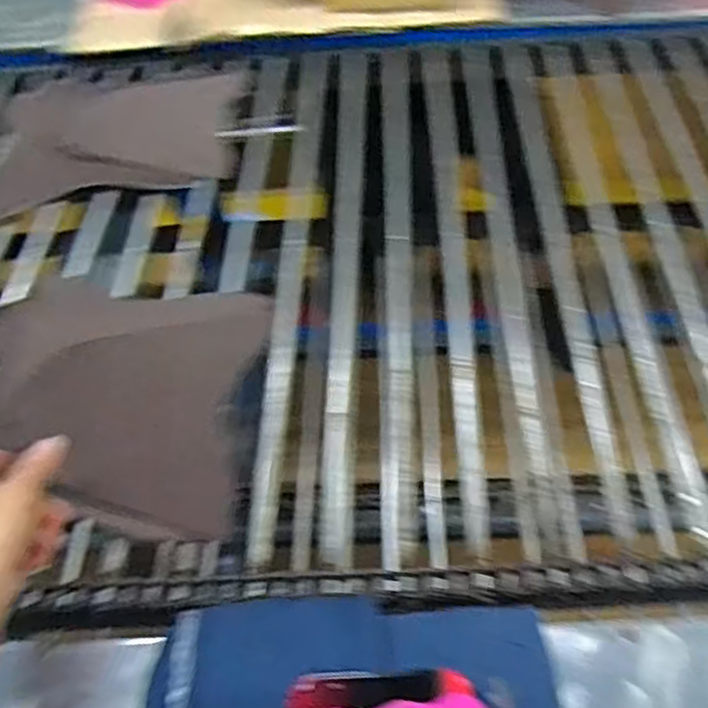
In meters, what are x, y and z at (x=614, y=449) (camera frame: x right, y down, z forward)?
(0.218, 0.080, 0.560)

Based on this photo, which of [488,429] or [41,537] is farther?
[488,429]

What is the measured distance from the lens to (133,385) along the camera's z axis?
64.1 centimetres

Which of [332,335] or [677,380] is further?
[332,335]

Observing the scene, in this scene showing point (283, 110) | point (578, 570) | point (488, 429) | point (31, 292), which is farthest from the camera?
point (283, 110)

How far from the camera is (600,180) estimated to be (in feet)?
2.668

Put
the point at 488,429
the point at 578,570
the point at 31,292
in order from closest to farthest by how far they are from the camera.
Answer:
the point at 578,570, the point at 488,429, the point at 31,292

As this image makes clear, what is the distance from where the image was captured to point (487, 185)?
0.822 meters

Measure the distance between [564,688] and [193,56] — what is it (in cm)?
97.0

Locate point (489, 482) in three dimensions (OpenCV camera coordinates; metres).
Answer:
(0.111, 0.105, 0.550)

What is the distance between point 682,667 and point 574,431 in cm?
20.8

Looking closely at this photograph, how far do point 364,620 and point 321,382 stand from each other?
23.7cm

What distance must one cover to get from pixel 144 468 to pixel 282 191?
0.399 metres

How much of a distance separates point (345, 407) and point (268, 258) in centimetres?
23.1

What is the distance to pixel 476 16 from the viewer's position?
106.7cm

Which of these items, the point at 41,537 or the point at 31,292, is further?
the point at 31,292

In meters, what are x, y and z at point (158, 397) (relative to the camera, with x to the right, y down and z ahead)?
(-0.174, 0.041, 0.635)

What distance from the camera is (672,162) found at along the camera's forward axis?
82.3 centimetres

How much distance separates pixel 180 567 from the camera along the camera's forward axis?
53.0 cm

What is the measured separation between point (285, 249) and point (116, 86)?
45.0 cm

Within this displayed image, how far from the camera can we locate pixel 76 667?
0.470 m

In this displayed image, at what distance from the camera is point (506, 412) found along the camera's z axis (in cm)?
60.1

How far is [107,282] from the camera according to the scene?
29.91 inches
